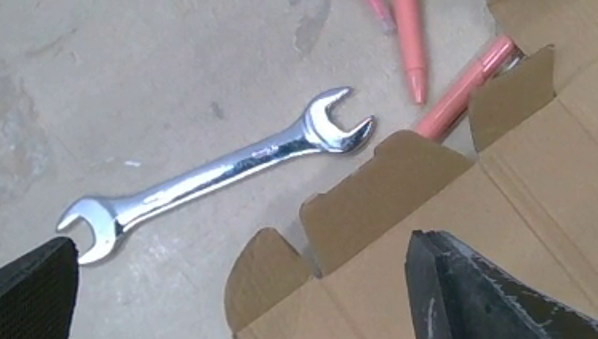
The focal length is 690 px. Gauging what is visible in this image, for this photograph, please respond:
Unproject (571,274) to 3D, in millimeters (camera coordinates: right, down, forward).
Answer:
(121, 46, 308)

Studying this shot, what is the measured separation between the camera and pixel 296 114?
34.9 cm

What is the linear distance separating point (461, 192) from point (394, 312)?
64mm

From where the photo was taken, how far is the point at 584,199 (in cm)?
31.3

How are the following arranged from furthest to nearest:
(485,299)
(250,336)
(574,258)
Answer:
(250,336)
(574,258)
(485,299)

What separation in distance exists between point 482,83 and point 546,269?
9.0 centimetres

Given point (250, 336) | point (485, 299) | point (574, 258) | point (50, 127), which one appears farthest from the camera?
point (50, 127)

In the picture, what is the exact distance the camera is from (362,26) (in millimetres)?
349

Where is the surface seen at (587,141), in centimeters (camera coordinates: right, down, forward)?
(13.3, -1.3, 31.7)

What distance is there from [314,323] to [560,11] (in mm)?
190

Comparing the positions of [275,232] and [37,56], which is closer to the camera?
[275,232]

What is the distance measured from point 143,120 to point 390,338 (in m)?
0.169

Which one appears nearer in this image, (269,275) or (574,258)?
(574,258)

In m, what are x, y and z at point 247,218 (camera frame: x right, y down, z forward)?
(-0.026, 0.024, 0.345)

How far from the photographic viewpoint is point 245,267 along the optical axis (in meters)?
0.337

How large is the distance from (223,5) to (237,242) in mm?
128

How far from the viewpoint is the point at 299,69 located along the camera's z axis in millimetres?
353

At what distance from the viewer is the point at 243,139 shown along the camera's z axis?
35.3 cm

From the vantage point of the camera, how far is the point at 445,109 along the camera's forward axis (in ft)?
1.066

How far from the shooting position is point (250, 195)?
13.64 inches

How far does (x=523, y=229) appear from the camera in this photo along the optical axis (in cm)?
31.6

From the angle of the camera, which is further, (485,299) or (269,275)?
(269,275)
